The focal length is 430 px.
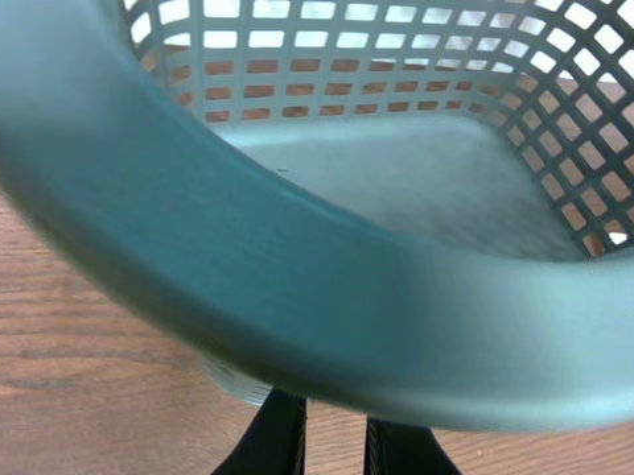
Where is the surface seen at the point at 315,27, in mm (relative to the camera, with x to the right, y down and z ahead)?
(-2, -163, 331)

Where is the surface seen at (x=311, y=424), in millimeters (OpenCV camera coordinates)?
(-4, 129, 296)

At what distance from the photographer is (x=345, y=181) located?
1.266ft

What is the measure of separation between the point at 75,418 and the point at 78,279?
3.79 inches

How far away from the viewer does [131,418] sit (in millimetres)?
268

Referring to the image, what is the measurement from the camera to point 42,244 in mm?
311

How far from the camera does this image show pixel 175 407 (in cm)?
27.8

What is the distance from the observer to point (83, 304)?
29.7 cm

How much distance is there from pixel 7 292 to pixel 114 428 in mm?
120

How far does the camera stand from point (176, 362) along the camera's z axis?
293mm

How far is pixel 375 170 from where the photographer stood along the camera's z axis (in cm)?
40.1

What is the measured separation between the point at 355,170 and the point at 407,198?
5.3 cm

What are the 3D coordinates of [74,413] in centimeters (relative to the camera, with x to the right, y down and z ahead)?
(-15.1, 11.0, 26.2)

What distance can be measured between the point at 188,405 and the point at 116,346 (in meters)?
0.063

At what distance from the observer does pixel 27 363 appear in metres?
0.269

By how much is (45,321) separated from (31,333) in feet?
0.036

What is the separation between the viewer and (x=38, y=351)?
0.899 feet
